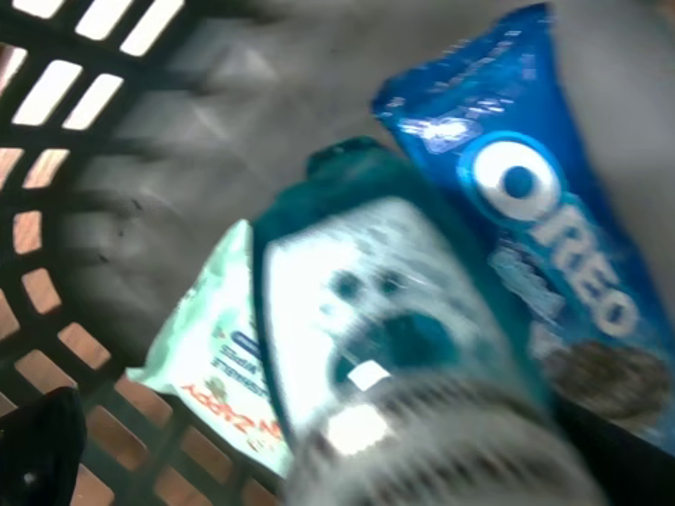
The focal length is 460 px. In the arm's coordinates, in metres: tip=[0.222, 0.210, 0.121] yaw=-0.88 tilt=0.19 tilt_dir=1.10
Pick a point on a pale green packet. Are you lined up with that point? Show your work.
Pale green packet: at (204, 364)
Going straight down, the gripper lands at: (316, 265)
Gap right in the picture: about -0.042 m
Gap up in the picture: about -0.034 m
Picture right, in the arm's axes = (cos(yaw), sin(yaw)) = (cos(-0.88), sin(-0.88)) = (0.637, -0.771)
Picture up, in the arm's axes = (-sin(yaw), cos(yaw)) = (0.771, 0.637)
Move = gap right * picture right + gap up * picture up = -0.042 * (0.637, -0.771) + (-0.034) * (0.771, 0.637) = (-0.053, 0.011) m
New position = tip + move = (0.222, 0.210) + (-0.053, 0.011) = (0.169, 0.221) m
Distance to move = sqrt((-0.053)^2 + 0.011^2) = 0.054 m
Lined up (within 0.02 m)? 0.054 >= 0.02, so no
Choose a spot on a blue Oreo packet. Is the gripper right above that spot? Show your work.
Blue Oreo packet: at (473, 111)
Going straight down, the gripper lands at: (316, 265)
Gap right in the picture: about 0.050 m
Gap up in the picture: about 0.062 m
Picture right, in the arm's axes = (cos(yaw), sin(yaw)) = (cos(-0.88), sin(-0.88)) = (0.637, -0.771)
Picture up, in the arm's axes = (-sin(yaw), cos(yaw)) = (0.771, 0.637)
Move = gap right * picture right + gap up * picture up = 0.050 * (0.637, -0.771) + 0.062 * (0.771, 0.637) = (0.080, 0.001) m
New position = tip + move = (0.222, 0.210) + (0.080, 0.001) = (0.302, 0.211) m
Distance to move = sqrt(0.080^2 + 0.001^2) = 0.080 m
Lined up (within 0.02 m)? 0.080 >= 0.02, so no
